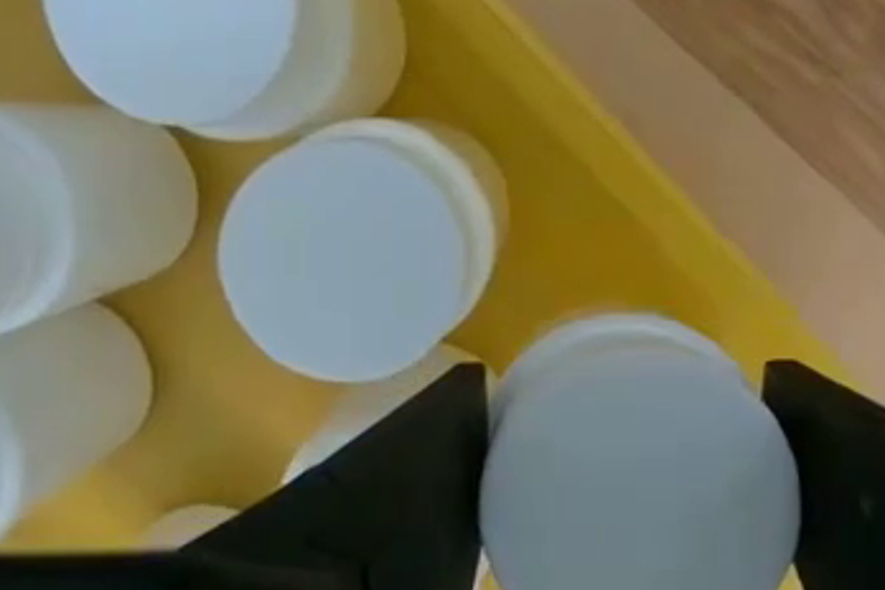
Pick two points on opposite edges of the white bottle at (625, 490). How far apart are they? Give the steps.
Actual size ≈ 3.5 cm
Opposite edges: (481, 490), (799, 490)
Size in pixels = 799 - 481 = 318 px
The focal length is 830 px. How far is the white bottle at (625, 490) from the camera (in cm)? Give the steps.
Distance from the camera = focal length * actual size / size in pixels = 830 * 3.5 / 318 = 9.1 cm
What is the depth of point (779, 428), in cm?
9.7
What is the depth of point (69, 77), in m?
0.183
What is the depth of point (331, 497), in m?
0.069
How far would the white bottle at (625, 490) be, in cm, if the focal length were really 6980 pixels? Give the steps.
Distance from the camera = focal length * actual size / size in pixels = 6980 * 3.5 / 318 = 76.8 cm
